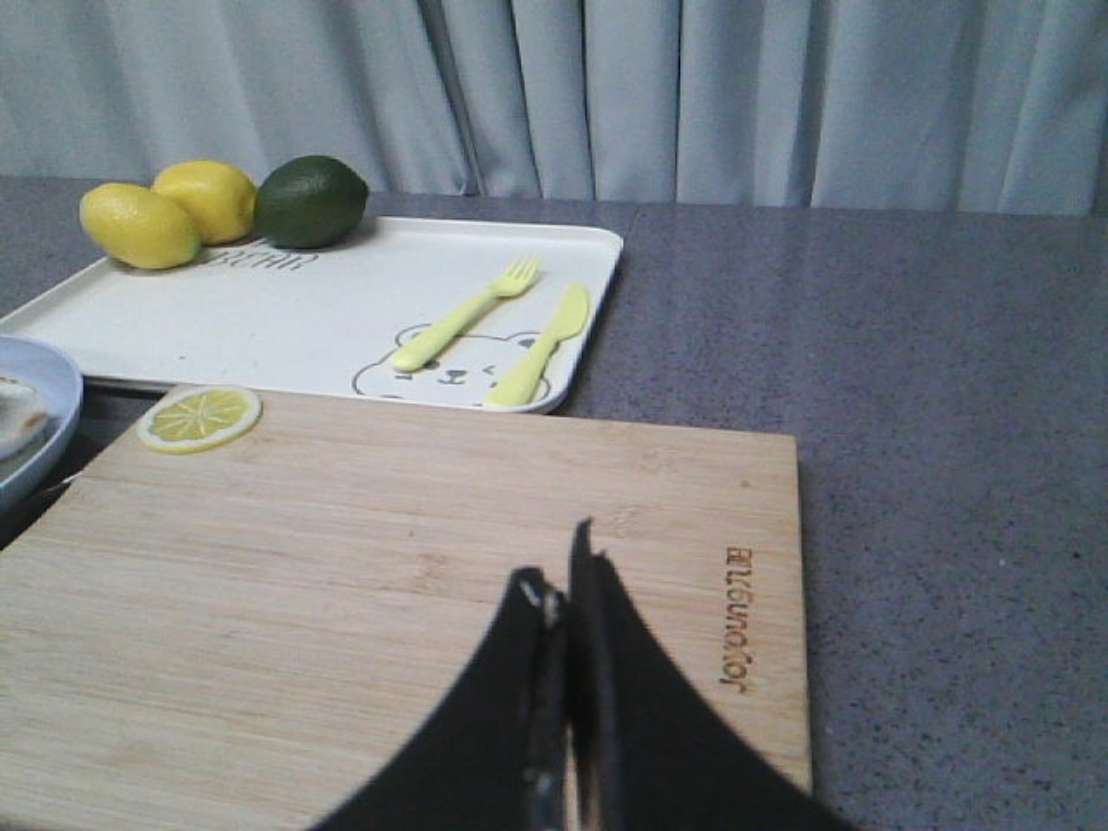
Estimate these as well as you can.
> Looking at the lime at (309, 203), how wide is it in cm?
8.0 cm
